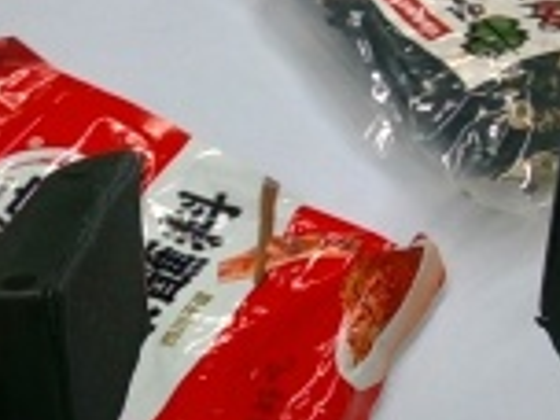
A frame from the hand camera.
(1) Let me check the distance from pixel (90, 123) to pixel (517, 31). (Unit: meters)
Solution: 0.188m.
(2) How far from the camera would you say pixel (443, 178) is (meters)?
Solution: 0.310m.
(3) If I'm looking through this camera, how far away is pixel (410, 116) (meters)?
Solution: 0.330m.
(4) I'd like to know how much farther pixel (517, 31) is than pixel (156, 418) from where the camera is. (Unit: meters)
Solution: 0.116m.
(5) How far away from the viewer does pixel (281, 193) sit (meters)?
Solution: 0.308m.
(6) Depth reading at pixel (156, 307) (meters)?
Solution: 0.271m.
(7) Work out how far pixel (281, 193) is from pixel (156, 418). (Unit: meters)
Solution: 0.106m.
